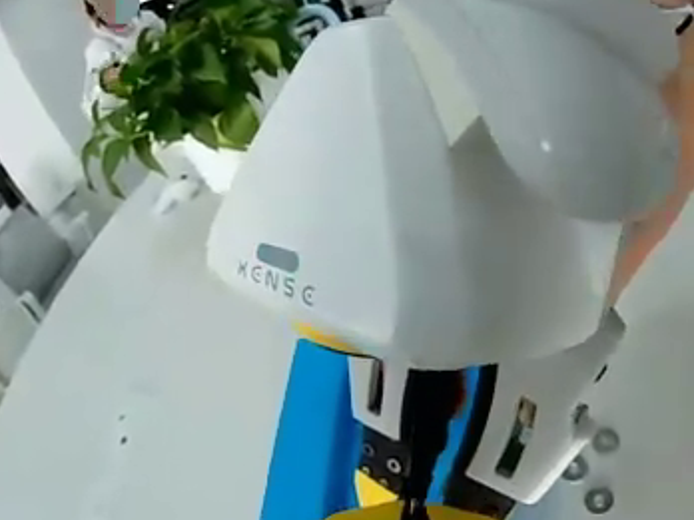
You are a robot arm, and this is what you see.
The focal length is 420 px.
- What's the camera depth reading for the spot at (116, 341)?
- 51.3 cm.
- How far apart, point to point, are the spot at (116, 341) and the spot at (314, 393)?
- 39.2 cm.
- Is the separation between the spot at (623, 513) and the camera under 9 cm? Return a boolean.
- False
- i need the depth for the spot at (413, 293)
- 5.2 cm.
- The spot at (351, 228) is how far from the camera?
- 5.4 cm.
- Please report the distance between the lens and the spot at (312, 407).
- 25.1 cm.
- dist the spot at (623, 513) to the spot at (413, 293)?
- 20.4 cm.
